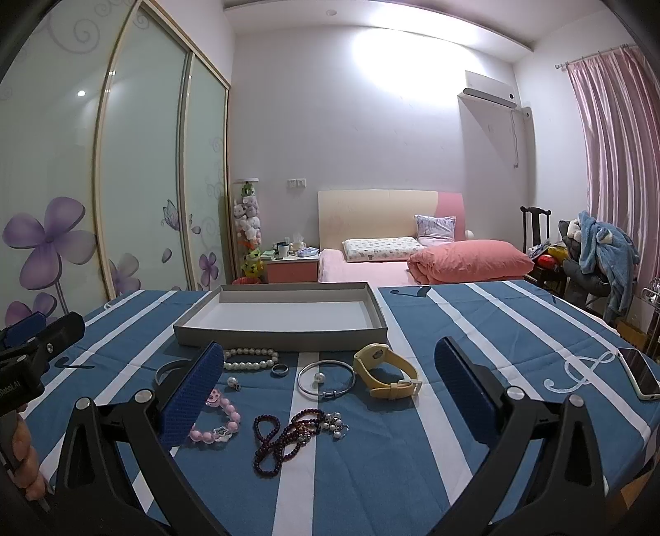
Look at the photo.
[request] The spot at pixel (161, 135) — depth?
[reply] 1.158 metres
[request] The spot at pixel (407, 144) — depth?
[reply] 2.247 metres
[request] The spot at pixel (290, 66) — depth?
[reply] 2.017 metres
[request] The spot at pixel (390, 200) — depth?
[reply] 2.312 metres
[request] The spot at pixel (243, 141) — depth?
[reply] 2.210 metres
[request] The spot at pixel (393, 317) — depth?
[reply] 0.443 metres
